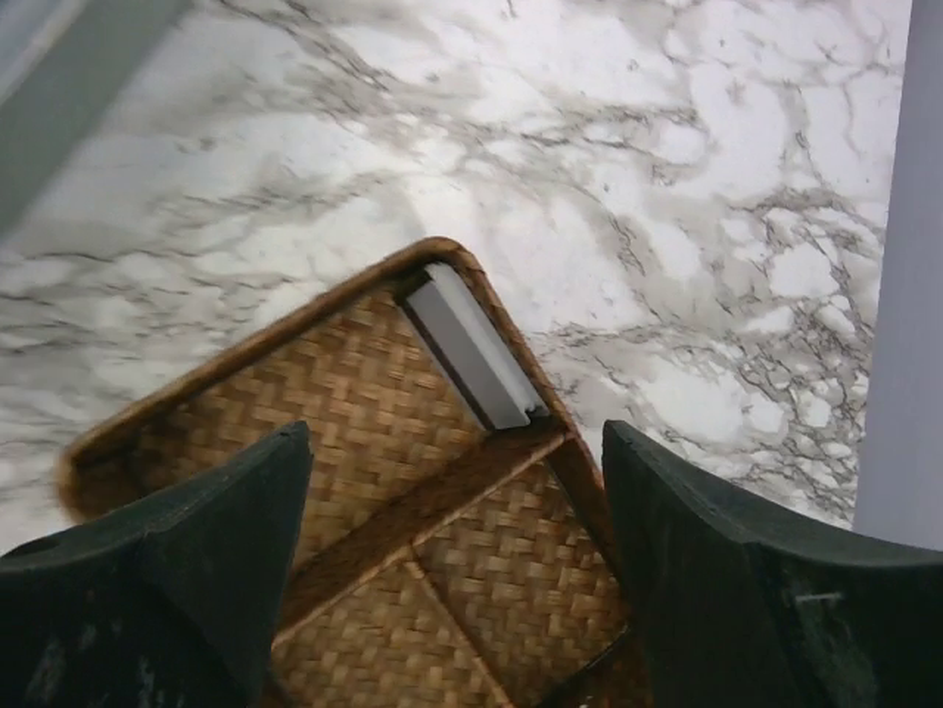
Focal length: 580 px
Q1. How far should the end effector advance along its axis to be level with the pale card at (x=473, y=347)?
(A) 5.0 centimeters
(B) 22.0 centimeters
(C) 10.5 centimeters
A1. (C)

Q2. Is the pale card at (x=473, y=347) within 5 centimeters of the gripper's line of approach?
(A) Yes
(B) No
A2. (B)

